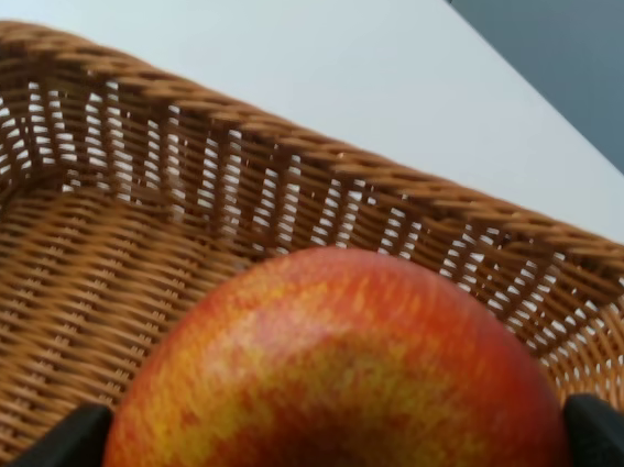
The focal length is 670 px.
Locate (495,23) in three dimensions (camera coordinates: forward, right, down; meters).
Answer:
(0.669, 0.182, -0.209)

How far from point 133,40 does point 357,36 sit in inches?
5.11

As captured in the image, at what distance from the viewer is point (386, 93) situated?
38.9cm

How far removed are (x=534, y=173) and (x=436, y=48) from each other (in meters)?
0.100

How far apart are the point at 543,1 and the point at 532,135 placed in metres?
0.281

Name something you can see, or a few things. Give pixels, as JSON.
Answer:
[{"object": "red apple", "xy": [338, 385]}]

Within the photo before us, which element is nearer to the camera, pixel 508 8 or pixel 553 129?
pixel 553 129

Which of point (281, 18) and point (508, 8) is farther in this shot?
point (508, 8)

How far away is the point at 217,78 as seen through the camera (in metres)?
0.373

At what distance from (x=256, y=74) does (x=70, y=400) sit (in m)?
0.212

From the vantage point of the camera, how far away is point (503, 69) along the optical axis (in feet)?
1.354

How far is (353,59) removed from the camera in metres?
0.398

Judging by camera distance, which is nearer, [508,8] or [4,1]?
[4,1]

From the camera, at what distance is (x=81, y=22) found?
14.86 inches

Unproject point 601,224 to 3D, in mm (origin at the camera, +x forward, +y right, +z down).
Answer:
(364, 157, -5)

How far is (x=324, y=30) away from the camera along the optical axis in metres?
0.406

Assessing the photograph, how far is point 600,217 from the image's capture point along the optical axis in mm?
366

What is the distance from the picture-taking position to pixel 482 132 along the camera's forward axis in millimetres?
386
